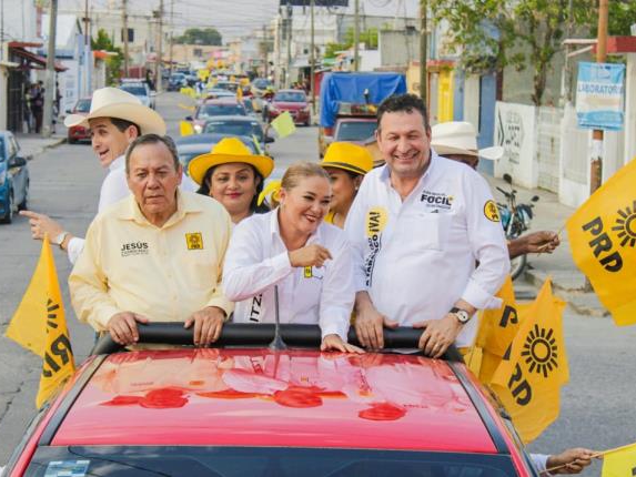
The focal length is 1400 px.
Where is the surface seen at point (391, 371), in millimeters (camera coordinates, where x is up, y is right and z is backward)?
(-403, 222, -4244)

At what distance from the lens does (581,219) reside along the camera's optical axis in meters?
6.79

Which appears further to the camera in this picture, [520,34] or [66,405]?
[520,34]

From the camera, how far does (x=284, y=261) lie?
5.01 m

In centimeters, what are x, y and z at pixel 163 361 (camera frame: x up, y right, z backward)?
(-38, -48, -432)

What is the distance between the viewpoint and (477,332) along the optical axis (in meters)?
6.32

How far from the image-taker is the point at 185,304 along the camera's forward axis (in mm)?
5328

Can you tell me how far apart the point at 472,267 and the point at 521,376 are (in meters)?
0.60

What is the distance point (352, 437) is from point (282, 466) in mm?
190

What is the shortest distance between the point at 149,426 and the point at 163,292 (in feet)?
6.01

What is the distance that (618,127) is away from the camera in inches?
683

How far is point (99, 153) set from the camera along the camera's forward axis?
7.45 metres

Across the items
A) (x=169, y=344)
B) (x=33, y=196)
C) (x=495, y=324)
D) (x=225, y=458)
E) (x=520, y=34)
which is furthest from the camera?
(x=520, y=34)

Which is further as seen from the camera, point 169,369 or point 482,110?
point 482,110

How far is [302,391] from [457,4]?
105 feet

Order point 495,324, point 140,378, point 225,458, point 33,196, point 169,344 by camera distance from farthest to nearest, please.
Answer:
point 33,196
point 495,324
point 169,344
point 140,378
point 225,458

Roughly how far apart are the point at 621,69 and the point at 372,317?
1231 centimetres

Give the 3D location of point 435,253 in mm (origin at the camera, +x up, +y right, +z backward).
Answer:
(-61, 475, -5652)

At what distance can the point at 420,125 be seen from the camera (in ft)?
18.6

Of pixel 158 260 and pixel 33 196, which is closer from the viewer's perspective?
pixel 158 260

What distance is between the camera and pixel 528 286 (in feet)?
55.3

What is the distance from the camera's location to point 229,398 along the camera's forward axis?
375cm

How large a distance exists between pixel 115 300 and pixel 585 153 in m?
22.5
